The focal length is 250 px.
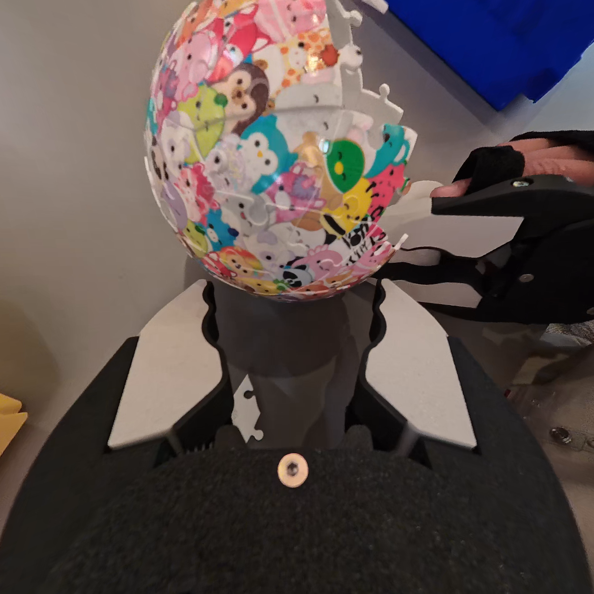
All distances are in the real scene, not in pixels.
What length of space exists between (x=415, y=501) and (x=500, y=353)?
22.1 centimetres

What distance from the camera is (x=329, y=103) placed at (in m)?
0.063

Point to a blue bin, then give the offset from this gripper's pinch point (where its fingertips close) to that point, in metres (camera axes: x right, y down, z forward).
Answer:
[498,48], offset (0.201, -0.237, 0.104)

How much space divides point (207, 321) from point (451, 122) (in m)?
0.324

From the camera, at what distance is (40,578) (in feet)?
0.130

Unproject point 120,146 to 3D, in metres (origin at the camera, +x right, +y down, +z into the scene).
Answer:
(-0.131, -0.112, 0.185)

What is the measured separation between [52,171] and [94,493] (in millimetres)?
217

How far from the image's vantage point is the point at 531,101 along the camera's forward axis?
11.86 inches

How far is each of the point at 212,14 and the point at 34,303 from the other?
0.178 meters

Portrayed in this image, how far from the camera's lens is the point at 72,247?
0.162 meters

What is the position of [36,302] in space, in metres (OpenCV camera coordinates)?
(-0.158, 0.003, 0.151)

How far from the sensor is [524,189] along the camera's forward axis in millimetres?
111

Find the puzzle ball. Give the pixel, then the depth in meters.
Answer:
(257, 154), 0.067 meters

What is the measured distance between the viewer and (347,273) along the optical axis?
94mm

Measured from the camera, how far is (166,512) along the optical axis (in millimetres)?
43

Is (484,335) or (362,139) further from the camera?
(484,335)

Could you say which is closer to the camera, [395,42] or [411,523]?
[411,523]

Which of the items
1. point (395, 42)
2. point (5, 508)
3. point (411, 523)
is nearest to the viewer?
point (411, 523)

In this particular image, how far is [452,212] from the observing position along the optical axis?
0.416ft
